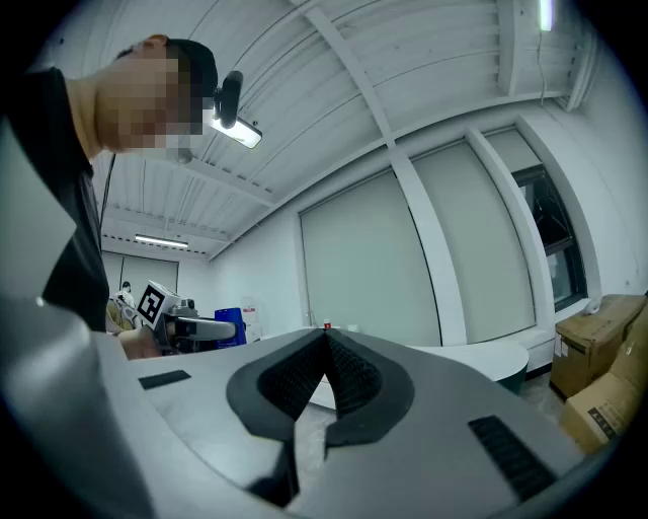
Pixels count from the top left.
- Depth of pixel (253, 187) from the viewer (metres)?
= 2.065
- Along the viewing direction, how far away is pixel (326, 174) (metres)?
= 1.873
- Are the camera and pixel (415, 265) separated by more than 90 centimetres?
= yes
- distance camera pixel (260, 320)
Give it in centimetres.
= 250.8
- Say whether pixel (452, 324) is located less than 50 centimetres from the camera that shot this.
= no
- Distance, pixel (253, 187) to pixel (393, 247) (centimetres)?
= 209.6
